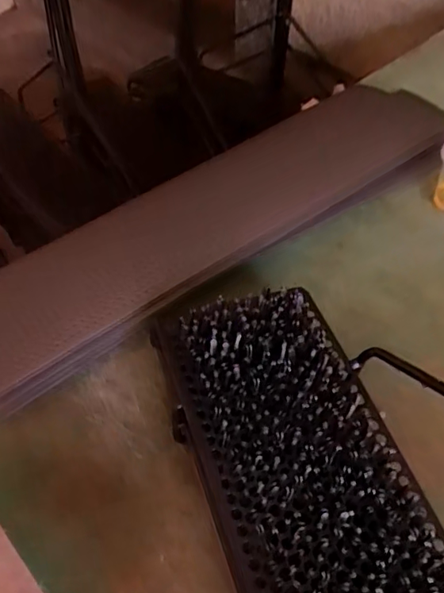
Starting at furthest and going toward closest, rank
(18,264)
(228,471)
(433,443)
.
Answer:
1. (18,264)
2. (433,443)
3. (228,471)

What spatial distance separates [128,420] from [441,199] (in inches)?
18.30

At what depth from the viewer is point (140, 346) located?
0.533m

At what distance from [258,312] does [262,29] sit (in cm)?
117.3

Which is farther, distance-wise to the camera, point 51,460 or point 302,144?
point 302,144

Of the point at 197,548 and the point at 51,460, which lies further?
the point at 51,460

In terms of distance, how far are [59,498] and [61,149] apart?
38.23 inches

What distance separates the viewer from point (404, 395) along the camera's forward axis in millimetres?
507

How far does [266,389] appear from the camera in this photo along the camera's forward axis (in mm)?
414

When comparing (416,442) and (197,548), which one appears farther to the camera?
(416,442)

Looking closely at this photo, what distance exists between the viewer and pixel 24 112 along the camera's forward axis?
1.172m

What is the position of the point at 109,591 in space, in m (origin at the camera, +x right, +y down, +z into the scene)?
(-0.088, 0.232, 0.383)

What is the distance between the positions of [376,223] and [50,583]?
1.683ft

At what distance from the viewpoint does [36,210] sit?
1252 millimetres

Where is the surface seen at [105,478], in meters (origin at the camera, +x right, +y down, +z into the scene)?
(-0.104, 0.162, 0.449)

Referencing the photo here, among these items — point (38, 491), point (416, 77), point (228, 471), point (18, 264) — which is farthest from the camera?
point (416, 77)

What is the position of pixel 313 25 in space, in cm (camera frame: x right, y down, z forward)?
(21.9, -66.0, 149.8)

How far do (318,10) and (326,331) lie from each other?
48.16 inches

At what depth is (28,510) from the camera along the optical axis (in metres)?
0.422

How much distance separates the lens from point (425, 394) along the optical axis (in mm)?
504

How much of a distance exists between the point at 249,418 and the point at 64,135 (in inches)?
38.46

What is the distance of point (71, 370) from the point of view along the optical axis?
0.501m

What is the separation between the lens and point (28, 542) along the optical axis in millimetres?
405
